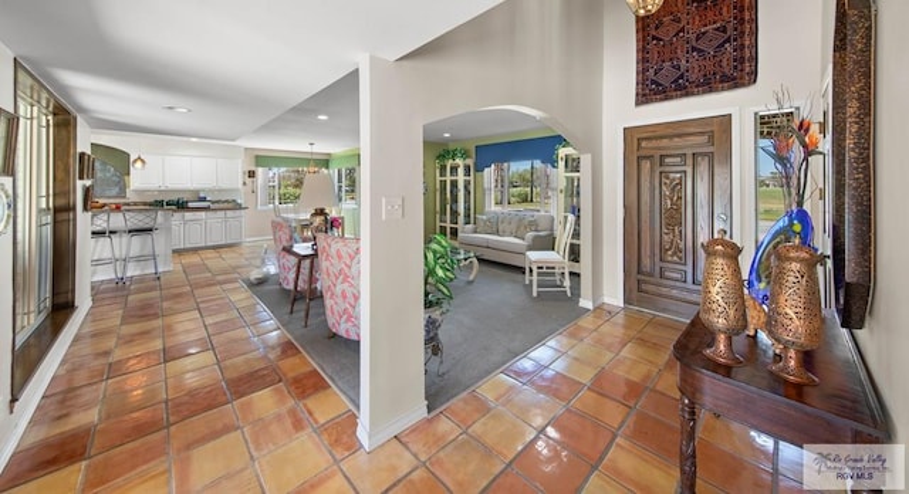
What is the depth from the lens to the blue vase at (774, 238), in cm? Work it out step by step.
Opposite edges: (811, 218), (747, 289)
True size across the view ≈ 34.6 cm
Apparent size = √((811 − 747)² + (289 − 218)²) = 96 px
Focal length ≈ 360 px
Distance from the camera = focal length × true size ÷ apparent size = 360 × 34.6 ÷ 96 = 129.8 cm
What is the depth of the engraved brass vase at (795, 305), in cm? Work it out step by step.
Opposite edges: (796, 242), (796, 384)
True size across the view ≈ 37.7 cm
Apparent size = 384 − 242 = 142 px
Distance from the camera = focal length × true size ÷ apparent size = 360 × 37.7 ÷ 142 = 95.6 cm
